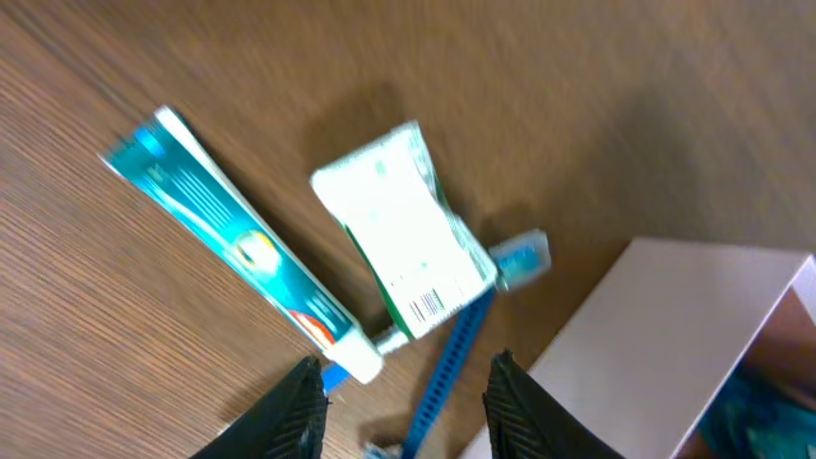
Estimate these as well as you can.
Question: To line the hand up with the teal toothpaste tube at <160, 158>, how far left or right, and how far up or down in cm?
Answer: 10.4 centimetres left, then 2.3 centimetres up

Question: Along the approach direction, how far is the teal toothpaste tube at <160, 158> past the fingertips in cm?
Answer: 9.7 centimetres

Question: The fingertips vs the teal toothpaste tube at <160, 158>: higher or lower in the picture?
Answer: lower

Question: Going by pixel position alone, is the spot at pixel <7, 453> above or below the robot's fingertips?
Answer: below

